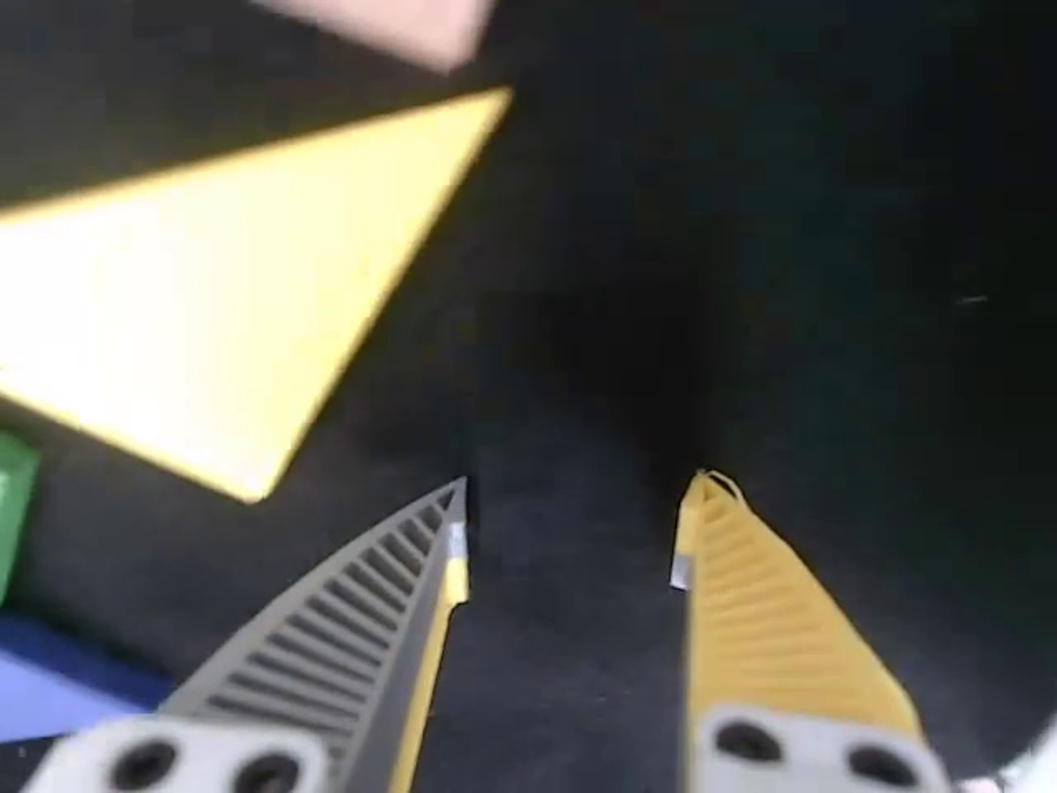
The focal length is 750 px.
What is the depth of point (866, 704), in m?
0.080
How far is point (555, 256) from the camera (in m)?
0.116
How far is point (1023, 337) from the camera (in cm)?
12.2
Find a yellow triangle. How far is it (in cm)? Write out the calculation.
Position in the image: (189, 309)
Endpoints: (231, 155), (302, 434)
Size in pixels = √((302 - 231)² + (434 - 155)²) = 288 px
Actual size ≈ 4.6 cm
Distance from the camera = focal length × actual size / size in pixels = 750 × 4.6 / 288 = 12.0 cm
